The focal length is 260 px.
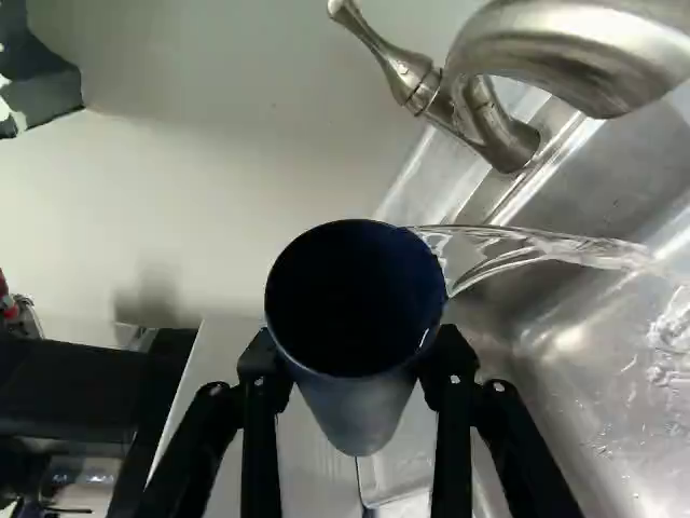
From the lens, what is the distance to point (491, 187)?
352mm

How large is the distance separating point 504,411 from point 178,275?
586 millimetres

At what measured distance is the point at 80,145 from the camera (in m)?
0.344

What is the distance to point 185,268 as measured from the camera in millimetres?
508

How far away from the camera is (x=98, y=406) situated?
361 mm

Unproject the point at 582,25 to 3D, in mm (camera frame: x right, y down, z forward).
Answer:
(86, -92, 92)

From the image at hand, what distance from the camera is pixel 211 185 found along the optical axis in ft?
1.330

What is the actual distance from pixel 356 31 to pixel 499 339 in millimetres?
471

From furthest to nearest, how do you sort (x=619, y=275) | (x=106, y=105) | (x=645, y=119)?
(x=619, y=275), (x=106, y=105), (x=645, y=119)

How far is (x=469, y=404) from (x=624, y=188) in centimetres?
36.4

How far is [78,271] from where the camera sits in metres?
0.478

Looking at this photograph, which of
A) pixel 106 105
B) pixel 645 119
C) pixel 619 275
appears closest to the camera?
pixel 645 119

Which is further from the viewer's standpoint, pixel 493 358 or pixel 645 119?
pixel 493 358

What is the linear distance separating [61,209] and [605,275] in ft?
2.749

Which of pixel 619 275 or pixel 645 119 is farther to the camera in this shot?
pixel 619 275

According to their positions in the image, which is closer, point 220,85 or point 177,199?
point 220,85

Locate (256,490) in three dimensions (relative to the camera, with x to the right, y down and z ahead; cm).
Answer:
(-3.2, 7.1, 8.2)

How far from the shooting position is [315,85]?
0.336 m

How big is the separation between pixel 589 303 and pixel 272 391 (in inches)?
18.59

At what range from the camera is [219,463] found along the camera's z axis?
0.111 m

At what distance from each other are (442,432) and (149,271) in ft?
1.949

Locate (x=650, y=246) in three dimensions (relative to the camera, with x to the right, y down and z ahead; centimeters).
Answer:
(39.6, -3.1, 33.5)

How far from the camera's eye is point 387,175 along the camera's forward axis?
430mm
